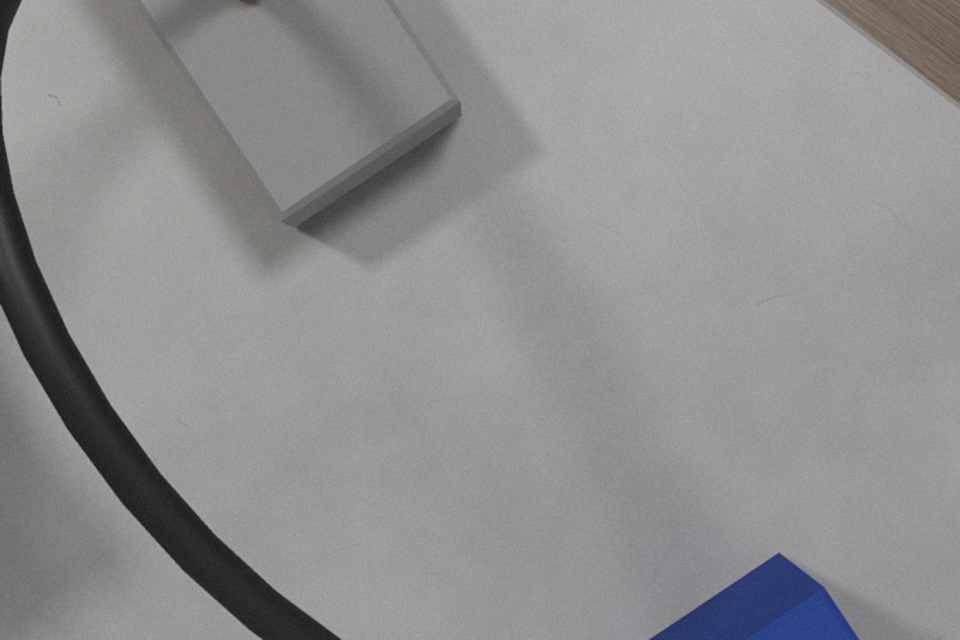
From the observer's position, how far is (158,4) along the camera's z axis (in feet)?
1.749

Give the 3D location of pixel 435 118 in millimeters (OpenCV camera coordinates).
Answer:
(-13, -58, 535)

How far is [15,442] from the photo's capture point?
573mm

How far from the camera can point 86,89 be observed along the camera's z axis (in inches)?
22.55

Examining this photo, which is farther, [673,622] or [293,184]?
[673,622]

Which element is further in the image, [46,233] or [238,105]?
[46,233]

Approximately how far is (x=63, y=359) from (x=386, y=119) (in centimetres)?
19.4

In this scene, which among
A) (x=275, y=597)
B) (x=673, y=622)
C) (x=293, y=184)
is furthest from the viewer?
(x=673, y=622)

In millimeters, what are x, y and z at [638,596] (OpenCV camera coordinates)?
(49, 85, 573)

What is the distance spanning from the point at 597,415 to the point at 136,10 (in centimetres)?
18.9

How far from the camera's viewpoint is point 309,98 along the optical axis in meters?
0.533

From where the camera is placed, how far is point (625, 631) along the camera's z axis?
0.572 m

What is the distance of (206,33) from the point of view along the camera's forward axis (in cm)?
53.3

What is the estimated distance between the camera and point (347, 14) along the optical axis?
53.3 centimetres

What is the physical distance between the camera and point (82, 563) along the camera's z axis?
1.879ft

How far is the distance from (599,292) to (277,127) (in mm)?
113

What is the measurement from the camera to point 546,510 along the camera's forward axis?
22.54 inches

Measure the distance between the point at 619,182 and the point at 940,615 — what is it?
16.6cm

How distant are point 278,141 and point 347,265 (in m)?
0.055

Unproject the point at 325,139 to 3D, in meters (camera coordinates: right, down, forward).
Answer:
(-0.044, -0.052, 0.533)

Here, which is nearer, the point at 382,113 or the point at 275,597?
the point at 275,597

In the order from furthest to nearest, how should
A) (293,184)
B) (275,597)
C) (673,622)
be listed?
(673,622) > (293,184) > (275,597)
